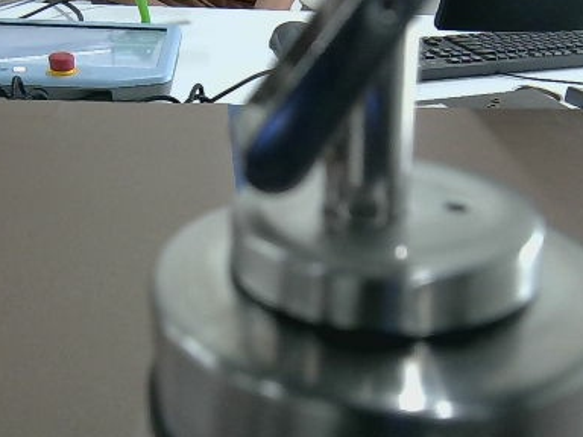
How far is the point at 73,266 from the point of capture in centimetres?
37.7

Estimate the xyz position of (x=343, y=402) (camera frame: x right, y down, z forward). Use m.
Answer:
(0.011, 0.039, 0.147)

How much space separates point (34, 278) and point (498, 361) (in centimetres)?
27.3

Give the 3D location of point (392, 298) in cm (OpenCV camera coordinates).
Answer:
(2.2, 1.8, 15.6)

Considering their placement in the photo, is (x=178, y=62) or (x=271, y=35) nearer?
(x=178, y=62)

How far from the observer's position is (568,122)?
1.987 ft

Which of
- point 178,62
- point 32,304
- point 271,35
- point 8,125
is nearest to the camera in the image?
point 32,304

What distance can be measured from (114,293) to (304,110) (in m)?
0.244

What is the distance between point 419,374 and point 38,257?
0.282 meters

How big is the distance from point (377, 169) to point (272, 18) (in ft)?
3.509

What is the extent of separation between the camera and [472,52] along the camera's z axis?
3.416 ft

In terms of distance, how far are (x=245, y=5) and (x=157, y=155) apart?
1166 millimetres

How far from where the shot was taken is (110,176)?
18.33 inches

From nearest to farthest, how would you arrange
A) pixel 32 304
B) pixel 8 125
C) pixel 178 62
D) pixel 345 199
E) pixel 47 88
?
pixel 345 199
pixel 32 304
pixel 8 125
pixel 47 88
pixel 178 62

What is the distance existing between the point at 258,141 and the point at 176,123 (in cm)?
41.1

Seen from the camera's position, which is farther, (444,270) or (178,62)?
(178,62)

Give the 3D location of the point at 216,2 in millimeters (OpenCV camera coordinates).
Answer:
(-167, -482, 1563)

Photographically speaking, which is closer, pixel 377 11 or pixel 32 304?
pixel 377 11

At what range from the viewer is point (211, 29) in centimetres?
110.5

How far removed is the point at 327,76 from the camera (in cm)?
14.3

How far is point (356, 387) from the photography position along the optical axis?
0.149 m

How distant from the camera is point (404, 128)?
165mm

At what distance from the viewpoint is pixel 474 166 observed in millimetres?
521
